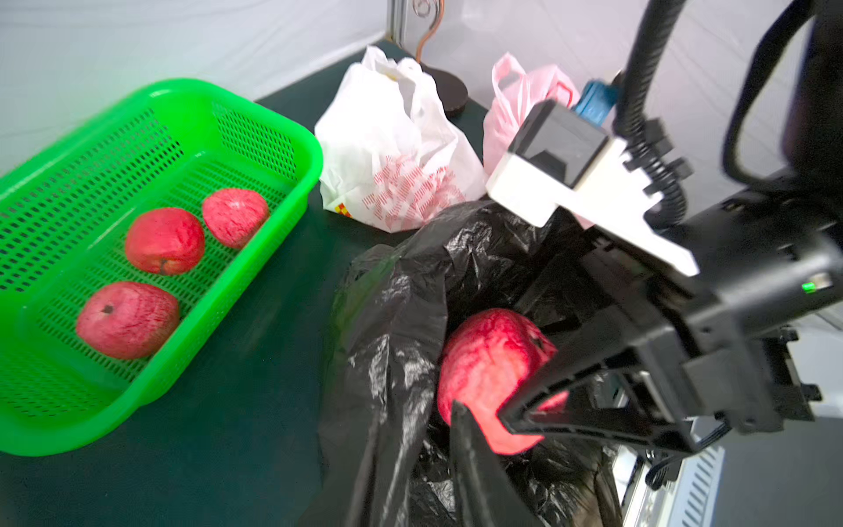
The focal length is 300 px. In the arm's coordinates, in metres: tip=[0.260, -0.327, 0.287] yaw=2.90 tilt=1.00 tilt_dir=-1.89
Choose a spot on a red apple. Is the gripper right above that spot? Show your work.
Red apple: pixel (127, 321)
Going straight down, the gripper lands at: (404, 427)
Gap right in the picture ≈ -0.257 m
Gap up in the picture ≈ 0.086 m
Picture right, in the arm's axes = (cos(yaw), sin(yaw)) = (cos(2.90), sin(2.90)) = (-0.971, 0.239)
Picture up, in the arm's axes = (-sin(yaw), cos(yaw)) = (-0.239, -0.971)
Move = gap right × picture right + gap up × picture up = -0.257 × (-0.971, 0.239) + 0.086 × (-0.239, -0.971) = (0.229, -0.145) m
Goal = tip + move = (0.260, -0.327) + (0.229, -0.145) = (0.489, -0.472) m
Distance to move = √(0.229² + (-0.145)²) = 0.271 m
Lined up (within 0.02 m)? 0.271 ≥ 0.02, so no
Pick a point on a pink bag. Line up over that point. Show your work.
Pink bag: pixel (542, 84)
Going straight down, the gripper lands at: (404, 427)
Gap right in the picture ≈ 0.188 m
Gap up in the picture ≈ 0.390 m
Picture right, in the arm's axes = (cos(yaw), sin(yaw)) = (cos(2.90), sin(2.90)) = (-0.971, 0.239)
Picture up, in the arm's axes = (-sin(yaw), cos(yaw)) = (-0.239, -0.971)
Move = gap right × picture right + gap up × picture up = 0.188 × (-0.971, 0.239) + 0.390 × (-0.239, -0.971) = (-0.276, -0.334) m
Goal = tip + move = (0.260, -0.327) + (-0.276, -0.334) = (-0.016, -0.661) m
Distance to move = √((-0.276)² + (-0.334)²) = 0.433 m
Lined up before the move (within 0.02 m)? 0.433 ≥ 0.02, so no
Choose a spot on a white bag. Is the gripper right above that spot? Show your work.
White bag: pixel (402, 163)
Going straight down, the gripper lands at: (404, 427)
Gap right in the picture ≈ 0.002 m
Gap up in the picture ≈ 0.286 m
Picture right, in the arm's axes = (cos(yaw), sin(yaw)) = (cos(2.90), sin(2.90)) = (-0.971, 0.239)
Picture up, in the arm's axes = (-sin(yaw), cos(yaw)) = (-0.239, -0.971)
Move = gap right × picture right + gap up × picture up = 0.002 × (-0.971, 0.239) + 0.286 × (-0.239, -0.971) = (-0.070, -0.277) m
Goal = tip + move = (0.260, -0.327) + (-0.070, -0.277) = (0.190, -0.604) m
Distance to move = √((-0.070)² + (-0.277)²) = 0.286 m
Lined up (within 0.02 m)? 0.286 ≥ 0.02, so no
